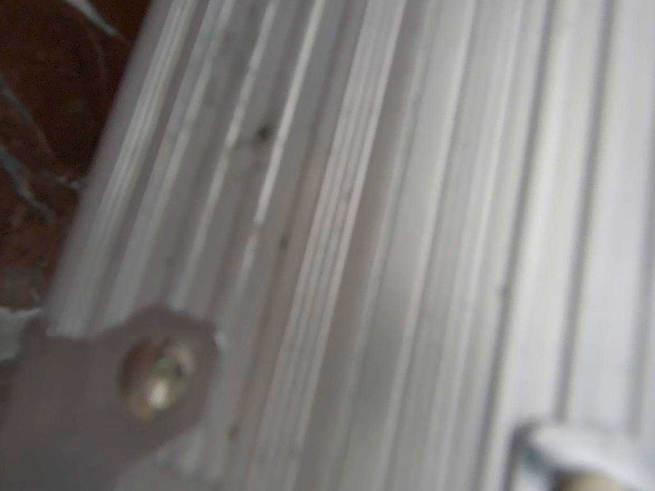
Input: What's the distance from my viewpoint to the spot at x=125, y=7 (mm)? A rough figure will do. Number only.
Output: 69
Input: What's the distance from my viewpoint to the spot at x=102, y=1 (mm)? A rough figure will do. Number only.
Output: 65
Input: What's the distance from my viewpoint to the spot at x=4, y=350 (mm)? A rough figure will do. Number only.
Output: 67
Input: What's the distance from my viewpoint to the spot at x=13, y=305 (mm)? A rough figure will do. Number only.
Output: 66
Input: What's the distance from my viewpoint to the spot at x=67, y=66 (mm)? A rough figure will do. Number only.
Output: 62
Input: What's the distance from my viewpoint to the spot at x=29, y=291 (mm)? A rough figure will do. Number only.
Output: 68
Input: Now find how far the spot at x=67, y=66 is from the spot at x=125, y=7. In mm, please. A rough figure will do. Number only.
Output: 16
